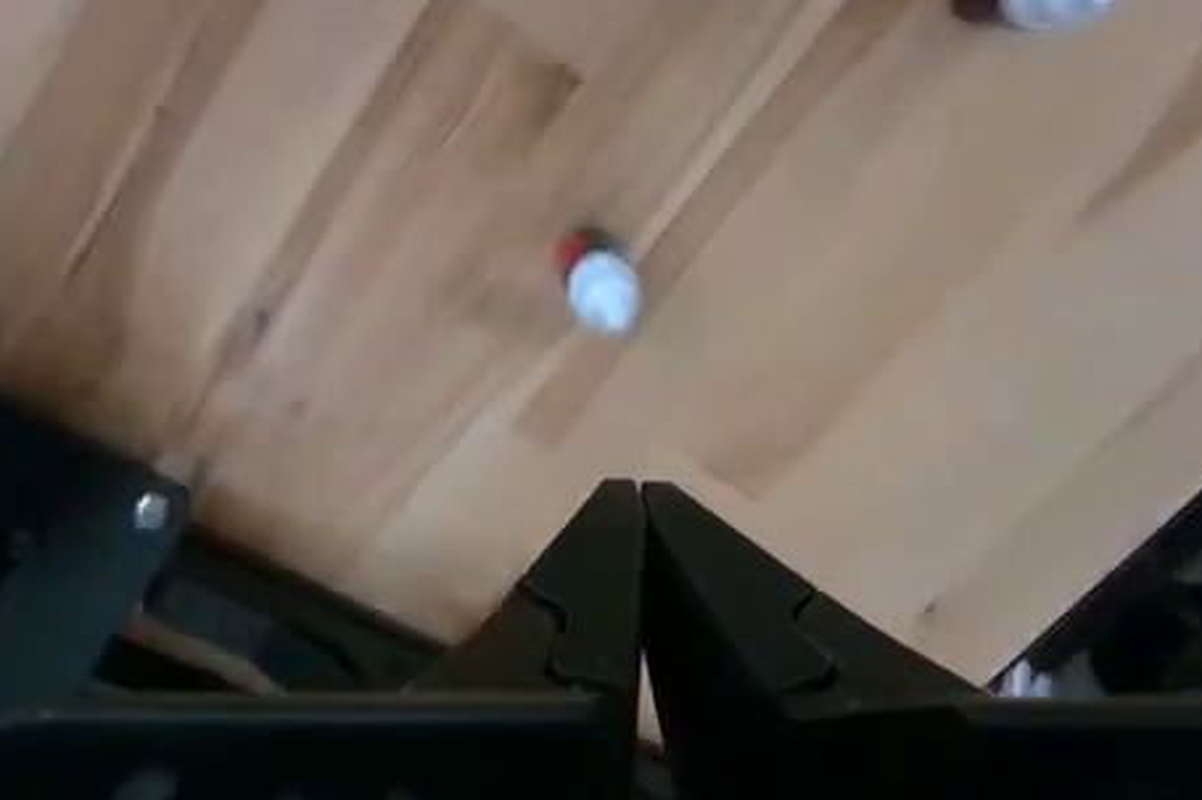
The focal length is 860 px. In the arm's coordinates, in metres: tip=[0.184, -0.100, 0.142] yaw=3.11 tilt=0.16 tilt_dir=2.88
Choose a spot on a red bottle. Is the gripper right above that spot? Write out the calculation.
Red bottle: at (598, 289)
Where the gripper would land: (526, 252)
Offset right in the picture ≈ 0.014 m
Offset up in the picture ≈ -0.002 m
Picture right, in the arm's axes = (cos(yaw), sin(yaw)) = (cos(3.11), sin(3.11)) = (-1.000, 0.032)
Picture up, in the arm's axes = (-sin(yaw), cos(yaw)) = (-0.032, -1.000)
Move = offset right × picture right + offset up × picture up = 0.014 × (-1.000, 0.032) + (-0.002) × (-0.032, -1.000) = (-0.014, 0.002) m
New position = tip + move = (0.184, -0.100) + (-0.014, 0.002) = (0.170, -0.098) m
Distance to move = √((-0.014)² + 0.002²) = 0.014 m
Lined up (within 0.02 m)? 0.014 < 0.02, so yes
